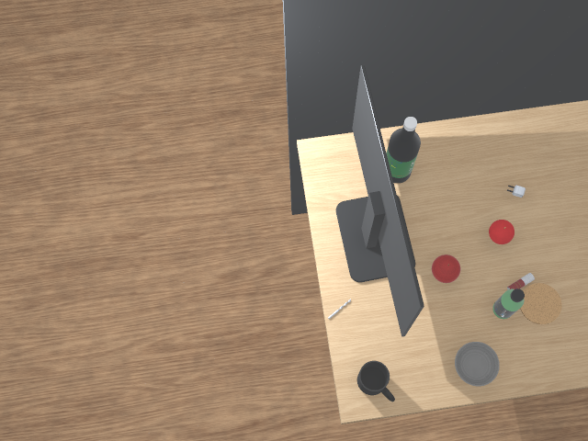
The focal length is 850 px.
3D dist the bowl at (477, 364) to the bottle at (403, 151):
2 feet.
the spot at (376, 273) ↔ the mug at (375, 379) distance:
1 foot.
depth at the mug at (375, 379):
7 feet.
